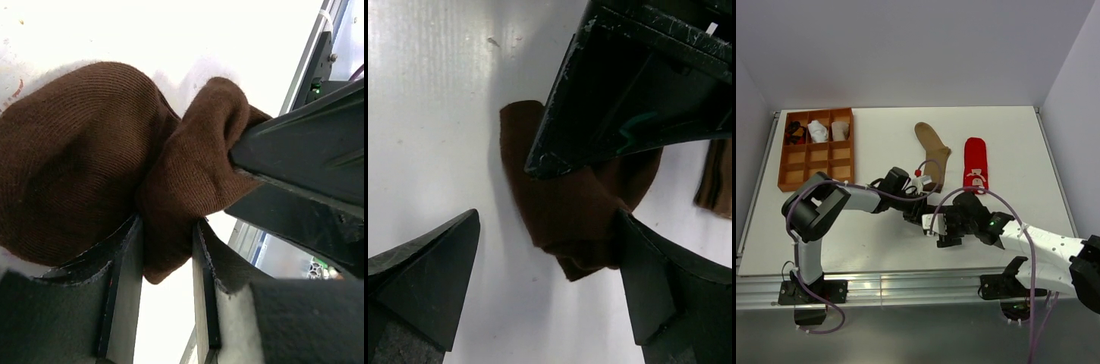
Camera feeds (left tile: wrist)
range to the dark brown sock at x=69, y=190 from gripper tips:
5.2 cm.
